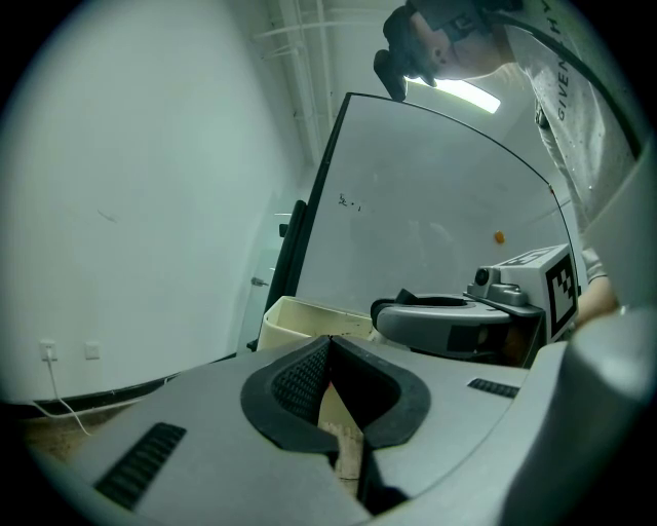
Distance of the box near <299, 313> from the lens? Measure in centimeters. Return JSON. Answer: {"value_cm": 17.6}
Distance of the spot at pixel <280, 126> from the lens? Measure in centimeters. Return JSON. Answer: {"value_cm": 176.3}
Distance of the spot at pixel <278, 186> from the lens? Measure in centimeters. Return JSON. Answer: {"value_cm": 210.8}
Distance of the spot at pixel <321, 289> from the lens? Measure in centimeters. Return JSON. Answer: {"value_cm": 23.7}
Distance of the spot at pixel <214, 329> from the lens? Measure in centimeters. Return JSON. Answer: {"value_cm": 128.7}
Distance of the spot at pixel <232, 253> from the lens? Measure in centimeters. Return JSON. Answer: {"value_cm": 147.4}
